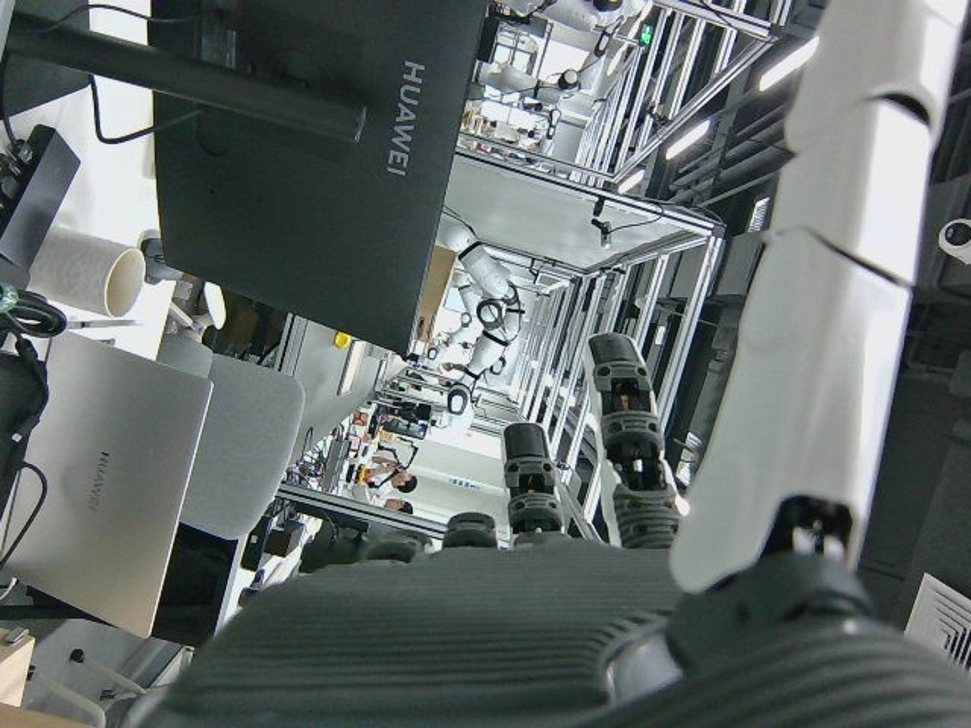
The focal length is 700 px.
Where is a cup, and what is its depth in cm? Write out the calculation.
Location: (93, 273)
Opposite edges: (77, 307), (97, 239)
Size in pixels = sqrt((97 - 77)^2 + (307 - 239)^2) = 71 px
Physical size ≈ 7.9 cm
Distance = focal length * physical size / size in pixels = 700 * 7.9 / 71 = 77.9 cm
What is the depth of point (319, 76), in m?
0.662
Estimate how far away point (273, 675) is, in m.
0.110
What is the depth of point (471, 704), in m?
0.103
